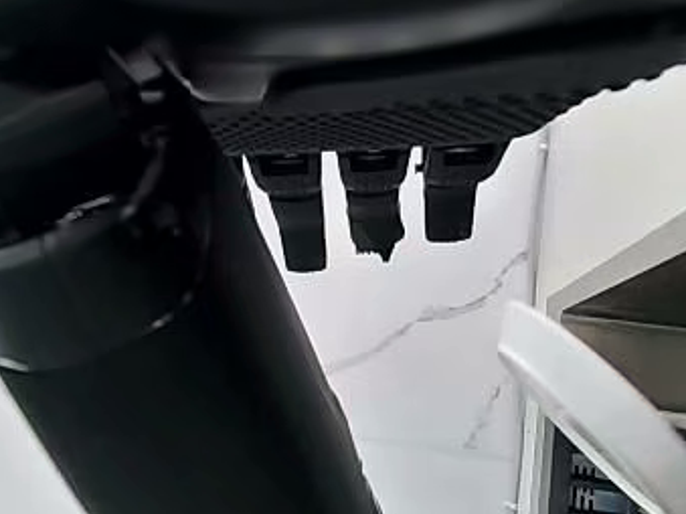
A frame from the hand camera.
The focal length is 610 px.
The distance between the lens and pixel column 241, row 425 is 0.060 m.
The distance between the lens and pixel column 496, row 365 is 0.652 m.
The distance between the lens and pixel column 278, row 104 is 0.062 m.
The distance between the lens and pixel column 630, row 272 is 0.320 m.
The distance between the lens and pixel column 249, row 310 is 0.060 m.
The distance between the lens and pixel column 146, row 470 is 0.059 m.
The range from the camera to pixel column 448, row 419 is 0.647 m.
